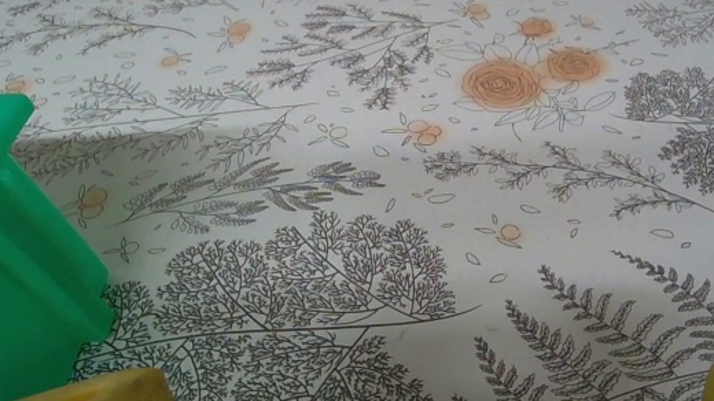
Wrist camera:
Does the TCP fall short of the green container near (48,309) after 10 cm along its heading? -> No
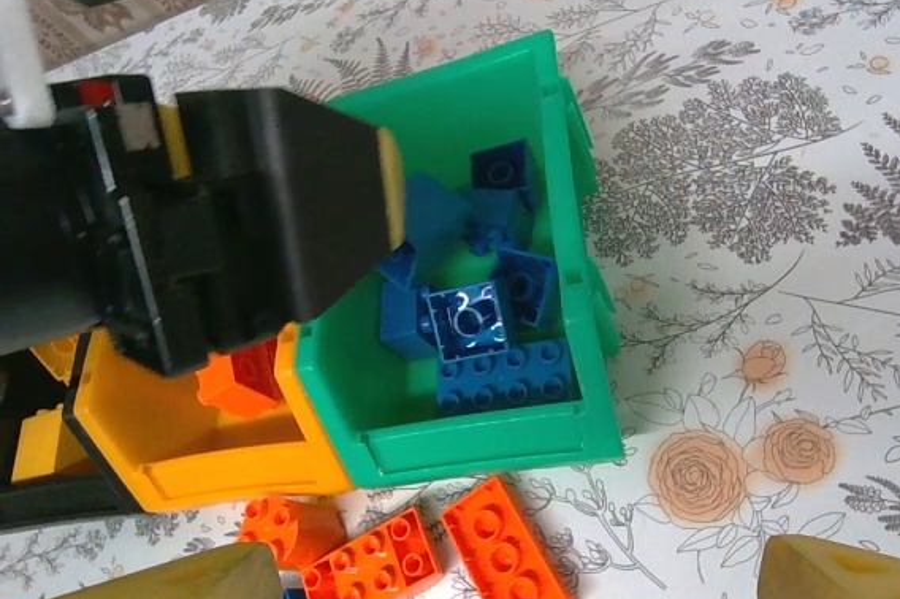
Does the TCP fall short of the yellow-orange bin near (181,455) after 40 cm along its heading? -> No
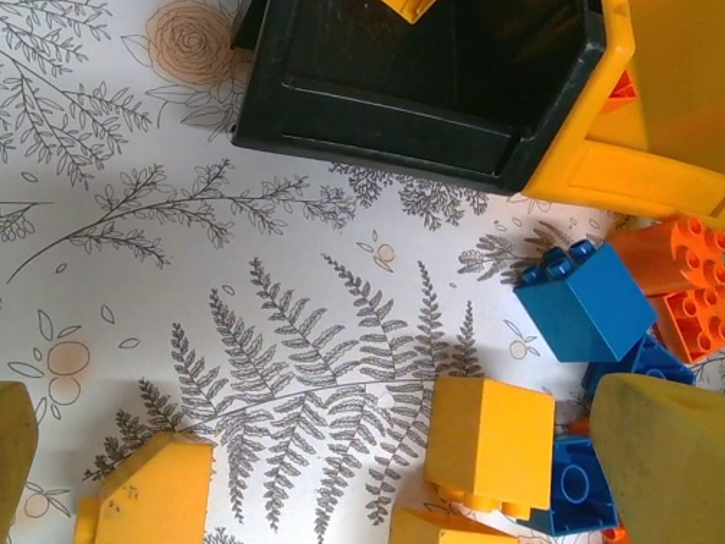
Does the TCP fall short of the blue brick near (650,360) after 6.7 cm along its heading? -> Yes
